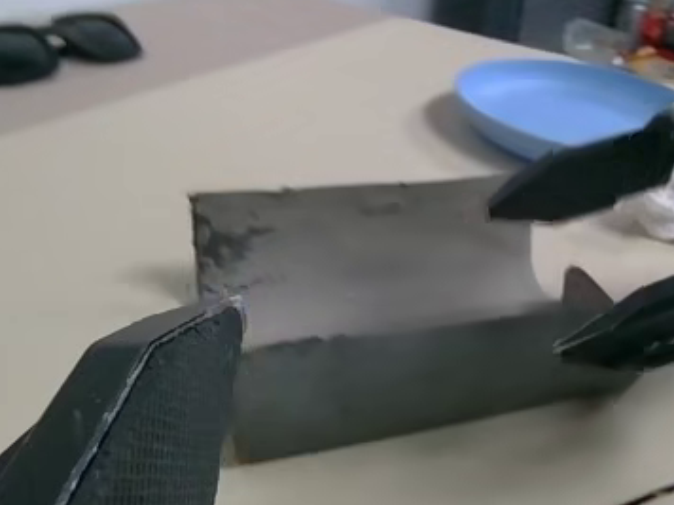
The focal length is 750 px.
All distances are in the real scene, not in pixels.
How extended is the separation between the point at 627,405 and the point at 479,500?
7.8cm

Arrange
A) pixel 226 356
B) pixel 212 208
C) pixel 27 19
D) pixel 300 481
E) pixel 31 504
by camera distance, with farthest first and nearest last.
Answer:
pixel 27 19
pixel 212 208
pixel 300 481
pixel 226 356
pixel 31 504

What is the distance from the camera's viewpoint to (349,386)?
23.8 centimetres

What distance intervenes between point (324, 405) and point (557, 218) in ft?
0.36

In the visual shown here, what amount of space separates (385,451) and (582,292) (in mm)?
111

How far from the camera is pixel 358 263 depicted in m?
0.32

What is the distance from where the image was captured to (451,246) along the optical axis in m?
0.33

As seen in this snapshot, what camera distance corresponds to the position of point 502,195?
266 mm

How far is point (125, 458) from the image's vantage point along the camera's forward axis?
70mm

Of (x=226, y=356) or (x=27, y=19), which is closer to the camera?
(x=226, y=356)

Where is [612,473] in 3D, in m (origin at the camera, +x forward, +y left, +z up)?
(0.236, -0.091, -0.073)

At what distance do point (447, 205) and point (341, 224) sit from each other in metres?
0.05

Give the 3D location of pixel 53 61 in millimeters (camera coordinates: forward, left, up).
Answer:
(551, 197, 135)

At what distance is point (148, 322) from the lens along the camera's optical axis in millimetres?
89

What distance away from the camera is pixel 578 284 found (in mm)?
301

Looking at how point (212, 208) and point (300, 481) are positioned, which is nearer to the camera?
point (300, 481)

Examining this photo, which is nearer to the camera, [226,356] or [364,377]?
[226,356]

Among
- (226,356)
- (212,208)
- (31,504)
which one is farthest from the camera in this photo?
(212,208)

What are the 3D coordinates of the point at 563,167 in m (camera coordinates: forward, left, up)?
(0.260, -0.081, 0.031)

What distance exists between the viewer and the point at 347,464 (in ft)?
0.78

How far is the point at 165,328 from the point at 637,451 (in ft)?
0.69

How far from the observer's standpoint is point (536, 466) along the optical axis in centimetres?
23.8

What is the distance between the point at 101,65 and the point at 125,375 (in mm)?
549
